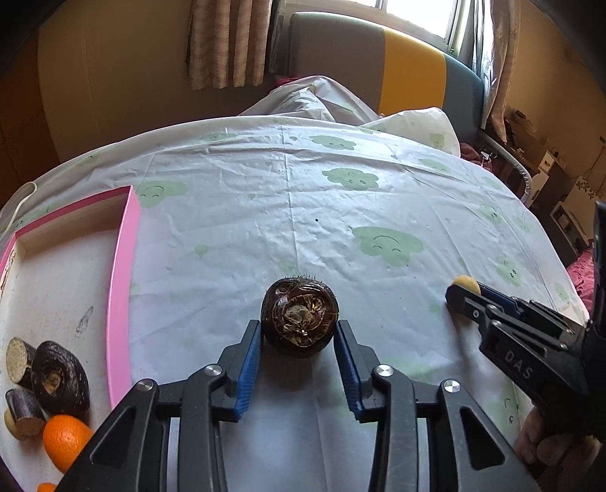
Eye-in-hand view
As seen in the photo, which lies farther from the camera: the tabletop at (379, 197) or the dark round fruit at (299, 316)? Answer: The tabletop.
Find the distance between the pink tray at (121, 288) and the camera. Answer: About 11.8 cm.
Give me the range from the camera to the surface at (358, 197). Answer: About 22.7 cm.
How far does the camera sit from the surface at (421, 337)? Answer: About 14.1 cm.
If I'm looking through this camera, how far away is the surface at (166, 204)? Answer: About 19.0 cm.
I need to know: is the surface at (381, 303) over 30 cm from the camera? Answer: No.
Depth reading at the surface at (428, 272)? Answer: About 17.8 cm.
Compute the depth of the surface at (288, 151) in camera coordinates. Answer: About 26.5 cm.
